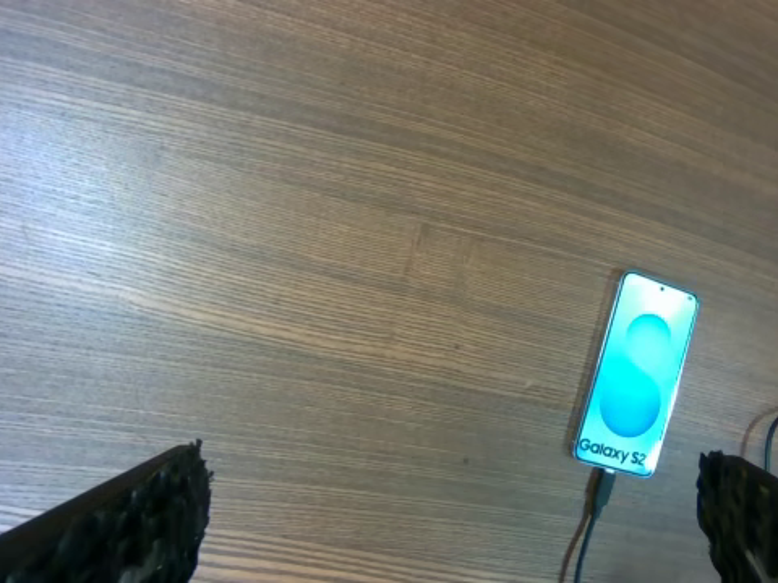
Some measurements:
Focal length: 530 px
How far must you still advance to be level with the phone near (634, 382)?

Looks like 0.254 metres.

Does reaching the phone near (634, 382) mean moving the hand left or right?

right

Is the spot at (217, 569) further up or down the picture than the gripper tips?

In the picture, the spot at (217, 569) appears further down.

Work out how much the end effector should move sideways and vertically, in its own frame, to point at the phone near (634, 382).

You'd move 0.127 metres right and 0.162 metres down.

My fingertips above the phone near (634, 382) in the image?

No.

